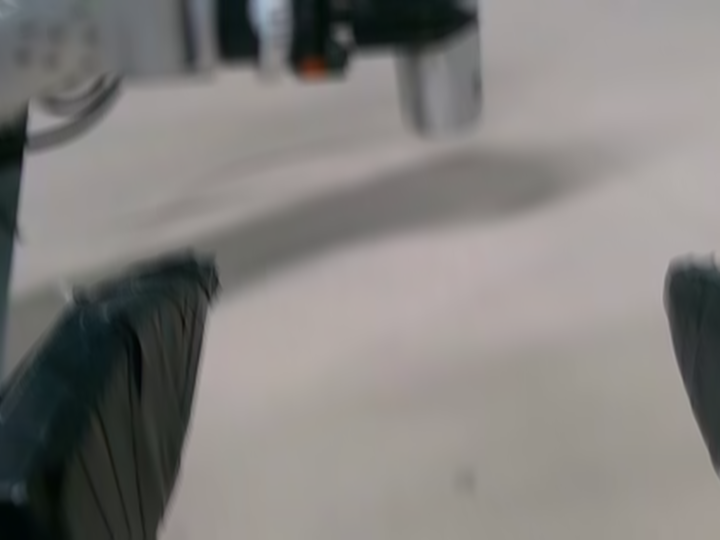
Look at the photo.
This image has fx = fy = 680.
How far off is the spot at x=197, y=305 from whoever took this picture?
The camera is 3.8in from the spot at x=197, y=305.
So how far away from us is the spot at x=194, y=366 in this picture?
Looks like 3.8in.
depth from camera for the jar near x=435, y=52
It's about 14.8in away.
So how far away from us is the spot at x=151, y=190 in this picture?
Depth: 17.4in.
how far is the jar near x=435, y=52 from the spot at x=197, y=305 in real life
12.3in or so.
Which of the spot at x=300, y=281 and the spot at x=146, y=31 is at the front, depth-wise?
Closer: the spot at x=146, y=31
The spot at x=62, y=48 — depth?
That's 11.7in.
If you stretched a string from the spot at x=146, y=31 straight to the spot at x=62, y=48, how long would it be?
~1.5in
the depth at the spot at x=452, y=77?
Somewhere near 15.3in.
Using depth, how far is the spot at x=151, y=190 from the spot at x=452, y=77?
It comes to 8.2in.
